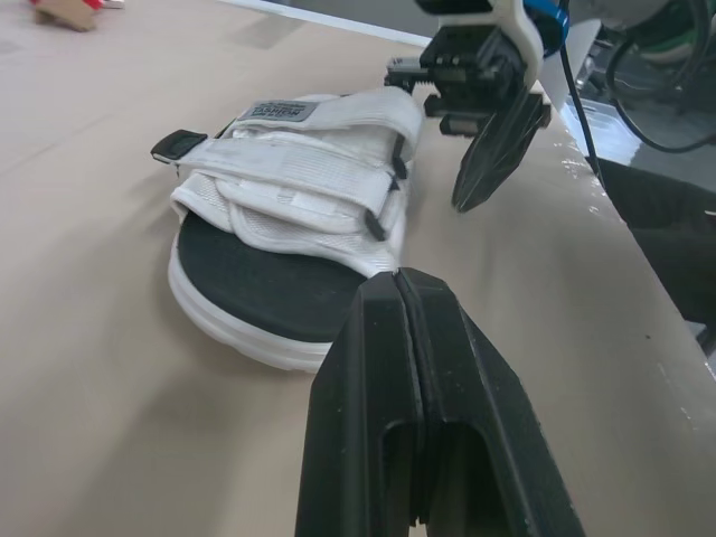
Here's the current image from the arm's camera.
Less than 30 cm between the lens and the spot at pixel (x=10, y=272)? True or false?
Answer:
True.
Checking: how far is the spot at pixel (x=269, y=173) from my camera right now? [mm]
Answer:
197 mm.
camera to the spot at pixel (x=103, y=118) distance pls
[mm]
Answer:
306 mm.
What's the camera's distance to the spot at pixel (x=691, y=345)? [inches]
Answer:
9 in.
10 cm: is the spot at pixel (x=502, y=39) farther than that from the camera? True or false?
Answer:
True.
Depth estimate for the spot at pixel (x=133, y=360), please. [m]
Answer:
0.16 m.
